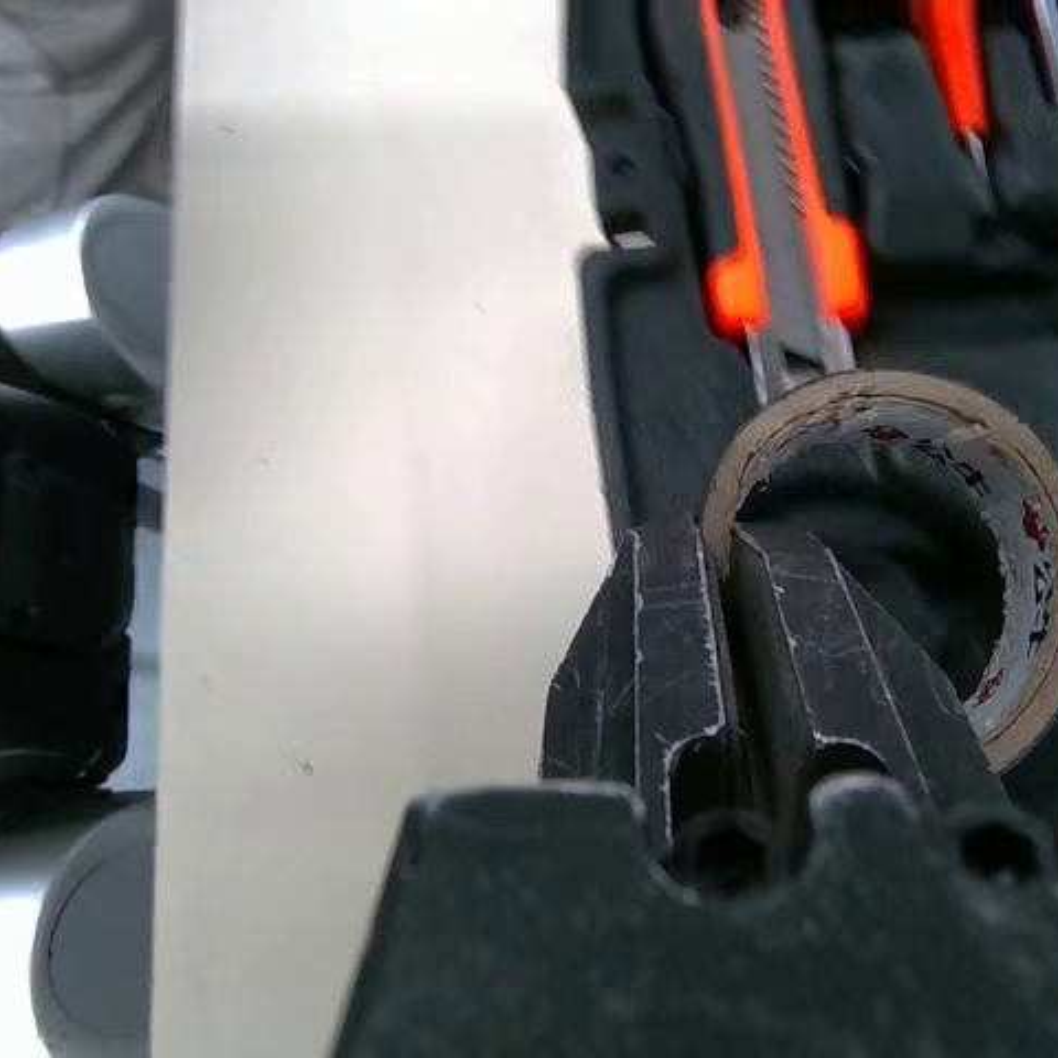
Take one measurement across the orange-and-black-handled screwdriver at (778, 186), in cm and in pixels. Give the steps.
Physical size: about 2.7 cm
Endpoints: (699, 203), (842, 174)
Size in pixels = sqrt((842 - 699)^2 + (203 - 174)^2) = 146 px
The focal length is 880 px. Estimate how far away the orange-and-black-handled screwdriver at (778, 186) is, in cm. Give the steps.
Depth = focal length * physical size / size in pixels = 880 * 2.7 / 146 = 16.3 cm
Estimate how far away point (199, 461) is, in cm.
17.5
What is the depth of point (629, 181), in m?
0.16
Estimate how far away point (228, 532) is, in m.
0.17
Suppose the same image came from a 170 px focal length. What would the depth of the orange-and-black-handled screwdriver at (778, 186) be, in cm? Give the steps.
Depth = focal length * physical size / size in pixels = 170 * 2.7 / 146 = 3.1 cm
